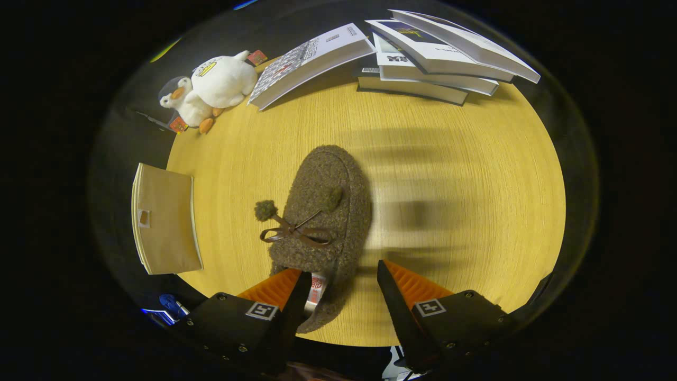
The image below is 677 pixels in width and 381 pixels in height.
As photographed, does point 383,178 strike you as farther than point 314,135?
No

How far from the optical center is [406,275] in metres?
0.113

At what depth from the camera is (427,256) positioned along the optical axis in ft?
0.579

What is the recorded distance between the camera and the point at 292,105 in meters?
0.252

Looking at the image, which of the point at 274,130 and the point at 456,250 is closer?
the point at 456,250

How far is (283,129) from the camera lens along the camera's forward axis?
250mm

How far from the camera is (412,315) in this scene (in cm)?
6.5

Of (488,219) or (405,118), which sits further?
(405,118)

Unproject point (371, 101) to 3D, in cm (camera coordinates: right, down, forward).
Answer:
(4.0, -16.2, 21.6)

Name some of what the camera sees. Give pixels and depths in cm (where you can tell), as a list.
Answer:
- brown fuzzy slipper (322, 211): 14.4 cm
- beige storage box (164, 219)

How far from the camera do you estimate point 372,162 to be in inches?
8.16

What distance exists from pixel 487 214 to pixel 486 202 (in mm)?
16

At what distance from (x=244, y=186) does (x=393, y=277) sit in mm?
270

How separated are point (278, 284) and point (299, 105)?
0.289 meters

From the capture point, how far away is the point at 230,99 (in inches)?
11.01

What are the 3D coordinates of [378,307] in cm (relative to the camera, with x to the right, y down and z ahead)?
(4.6, 16.7, 18.3)

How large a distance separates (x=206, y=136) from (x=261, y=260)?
15.72 inches

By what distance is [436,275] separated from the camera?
170 millimetres
